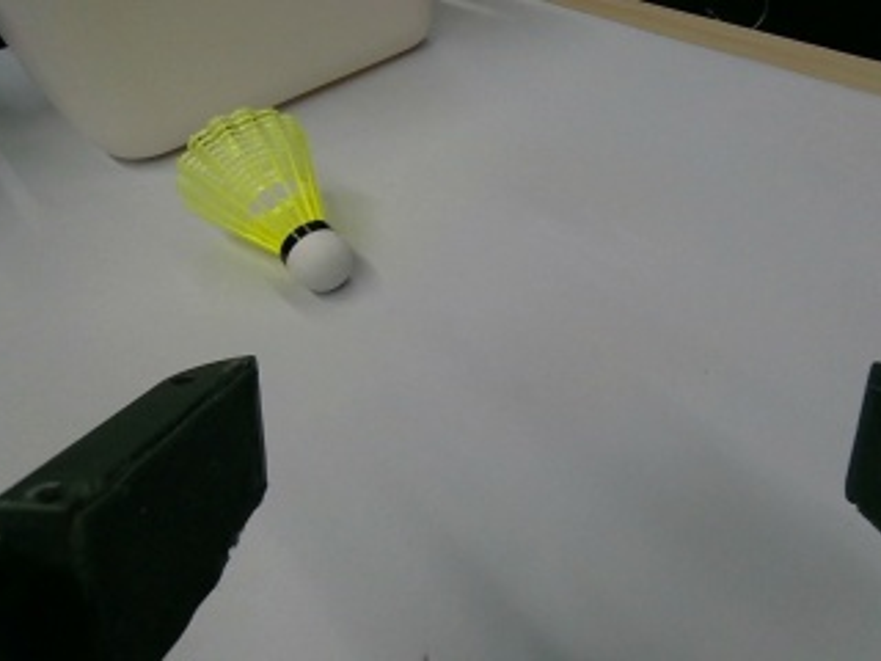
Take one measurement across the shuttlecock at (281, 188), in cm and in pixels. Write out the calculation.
Physical span ≈ 5.0 cm
Edges: (248, 240), (307, 148)
Apparent span = √((307 - 248)² + (240 - 148)²) = 109 px
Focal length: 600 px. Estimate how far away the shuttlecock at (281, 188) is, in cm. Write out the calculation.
Distance from the camera = focal length · physical span / apparent span = 600 · 5.0 / 109 = 27.5 cm
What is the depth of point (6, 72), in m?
0.472
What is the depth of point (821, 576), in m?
0.164
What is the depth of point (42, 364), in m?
0.249
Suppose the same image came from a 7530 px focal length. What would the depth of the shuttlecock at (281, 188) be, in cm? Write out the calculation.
Distance from the camera = focal length · physical span / apparent span = 7530 · 5.0 / 109 = 345.4 cm
